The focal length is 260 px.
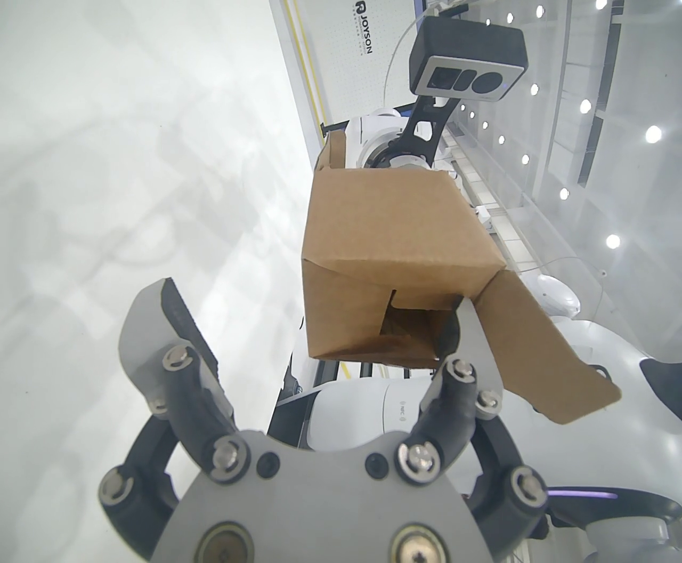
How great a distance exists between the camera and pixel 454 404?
0.07 m

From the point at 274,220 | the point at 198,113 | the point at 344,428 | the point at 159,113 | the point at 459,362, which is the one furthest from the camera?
the point at 344,428

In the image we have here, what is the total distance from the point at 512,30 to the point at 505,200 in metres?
6.45

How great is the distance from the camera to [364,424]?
1.663 ft

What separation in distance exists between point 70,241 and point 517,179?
21.442 feet

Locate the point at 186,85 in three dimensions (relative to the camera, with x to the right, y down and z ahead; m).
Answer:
(-0.155, -0.224, 0.271)

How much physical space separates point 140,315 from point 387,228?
97 millimetres

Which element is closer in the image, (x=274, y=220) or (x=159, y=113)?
(x=159, y=113)

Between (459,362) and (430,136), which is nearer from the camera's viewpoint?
(459,362)

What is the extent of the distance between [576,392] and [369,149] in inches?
10.13

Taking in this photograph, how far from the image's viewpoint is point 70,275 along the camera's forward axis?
0.540 feet

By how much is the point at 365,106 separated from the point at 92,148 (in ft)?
9.75

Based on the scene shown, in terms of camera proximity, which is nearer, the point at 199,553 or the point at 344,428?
the point at 199,553

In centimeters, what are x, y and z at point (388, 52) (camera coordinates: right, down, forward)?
(57.0, -211.2, 219.2)

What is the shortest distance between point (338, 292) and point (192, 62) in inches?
13.78

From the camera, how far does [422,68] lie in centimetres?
15.0

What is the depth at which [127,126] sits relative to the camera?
0.21m

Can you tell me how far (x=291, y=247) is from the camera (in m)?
0.53

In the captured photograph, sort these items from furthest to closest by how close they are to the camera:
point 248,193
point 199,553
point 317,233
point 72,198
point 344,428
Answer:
1. point 344,428
2. point 248,193
3. point 72,198
4. point 317,233
5. point 199,553

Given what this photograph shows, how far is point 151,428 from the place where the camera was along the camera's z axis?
0.07 metres

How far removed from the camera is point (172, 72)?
0.825ft

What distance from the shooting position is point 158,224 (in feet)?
0.77

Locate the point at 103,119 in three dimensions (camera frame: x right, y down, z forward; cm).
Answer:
(-17.5, -13.2, 18.6)
